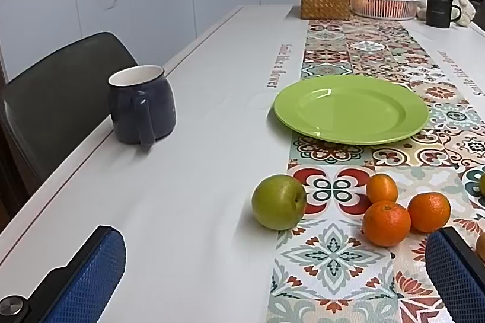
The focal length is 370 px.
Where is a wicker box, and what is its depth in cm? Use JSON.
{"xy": [324, 0], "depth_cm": 109.5}
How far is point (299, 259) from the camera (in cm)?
29.1
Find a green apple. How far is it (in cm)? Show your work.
Position in the image: (280, 195)
Edges: (266, 227), (291, 177)
Span in pixels = √((291 − 266)² + (227 − 177)²) = 56 px
Real span ≈ 4.9 cm
Distance from the camera = focal length × real span ÷ span in pixels = 370 × 4.9 ÷ 56 = 32.4 cm
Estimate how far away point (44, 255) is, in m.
0.28
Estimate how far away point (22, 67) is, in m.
0.87
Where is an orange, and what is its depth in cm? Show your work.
Position in the image: (386, 221)
Edges: (376, 244), (396, 203)
Span in pixels = √((396 − 376)² + (244 − 203)²) = 46 px
Real span ≈ 3.8 cm
Distance from the camera = focal length × real span ÷ span in pixels = 370 × 3.8 ÷ 46 = 30.6 cm
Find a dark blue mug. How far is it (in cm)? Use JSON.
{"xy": [139, 90], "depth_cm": 42.9}
